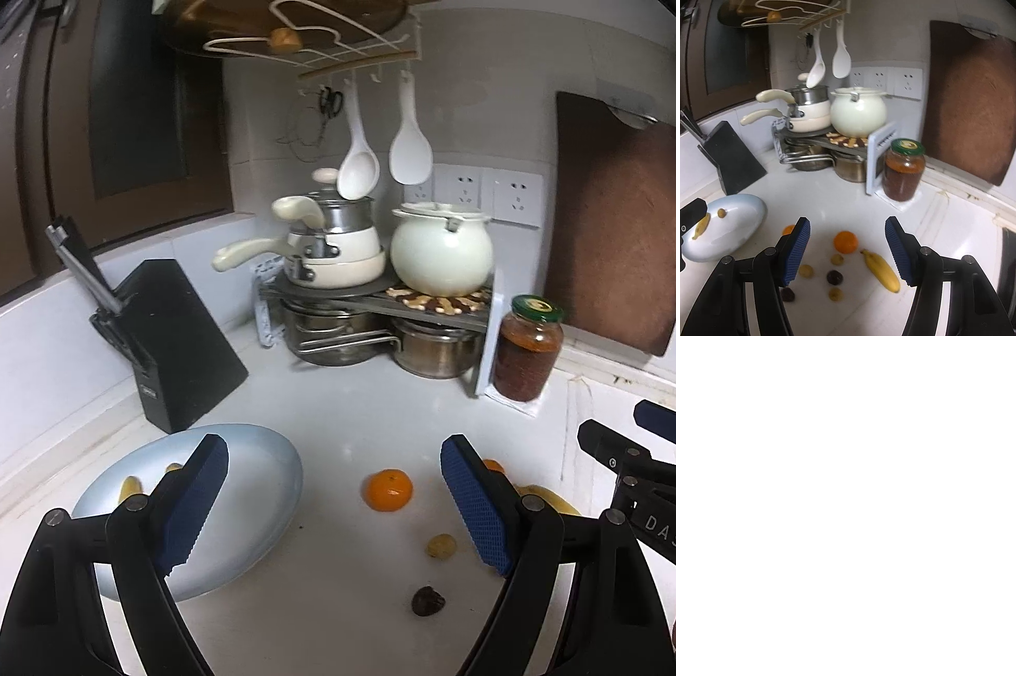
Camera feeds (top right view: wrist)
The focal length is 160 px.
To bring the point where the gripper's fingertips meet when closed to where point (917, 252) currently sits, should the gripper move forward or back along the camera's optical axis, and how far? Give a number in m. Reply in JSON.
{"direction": "back", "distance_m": 0.056}

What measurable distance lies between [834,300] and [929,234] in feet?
0.789

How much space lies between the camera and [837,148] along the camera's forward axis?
0.388 m

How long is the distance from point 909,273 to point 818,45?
53.9cm

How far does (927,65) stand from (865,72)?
0.661ft

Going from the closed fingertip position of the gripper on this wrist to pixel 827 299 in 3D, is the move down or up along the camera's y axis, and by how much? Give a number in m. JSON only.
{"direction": "down", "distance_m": 0.169}

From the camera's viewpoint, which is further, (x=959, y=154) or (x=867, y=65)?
(x=867, y=65)

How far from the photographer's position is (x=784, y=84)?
532mm

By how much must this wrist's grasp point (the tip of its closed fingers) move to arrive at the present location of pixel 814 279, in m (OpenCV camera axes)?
(-0.061, 0.151, 0.100)

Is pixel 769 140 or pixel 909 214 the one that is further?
pixel 769 140

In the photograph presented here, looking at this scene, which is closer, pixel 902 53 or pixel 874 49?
pixel 902 53

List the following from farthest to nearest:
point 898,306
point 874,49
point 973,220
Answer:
point 874,49, point 973,220, point 898,306

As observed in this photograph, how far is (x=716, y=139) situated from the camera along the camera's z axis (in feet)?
1.070

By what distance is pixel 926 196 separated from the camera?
0.408 metres

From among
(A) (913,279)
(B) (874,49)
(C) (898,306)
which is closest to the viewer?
(A) (913,279)

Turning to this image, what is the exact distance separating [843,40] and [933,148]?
385 mm

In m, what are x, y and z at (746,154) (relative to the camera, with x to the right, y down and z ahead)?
(-0.318, -0.046, 0.428)

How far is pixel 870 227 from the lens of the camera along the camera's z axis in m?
0.330

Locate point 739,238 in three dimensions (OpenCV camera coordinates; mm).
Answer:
(-254, 162, 283)

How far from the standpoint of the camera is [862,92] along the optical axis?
343 millimetres

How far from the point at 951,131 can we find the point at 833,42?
1.424ft

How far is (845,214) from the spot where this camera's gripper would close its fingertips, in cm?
24.7

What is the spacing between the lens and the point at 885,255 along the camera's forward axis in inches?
10.53

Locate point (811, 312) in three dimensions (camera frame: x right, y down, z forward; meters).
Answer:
(-0.058, 0.229, 0.170)

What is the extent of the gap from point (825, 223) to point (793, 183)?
19.1 centimetres

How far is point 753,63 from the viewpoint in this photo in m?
0.450

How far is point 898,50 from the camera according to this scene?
346 mm
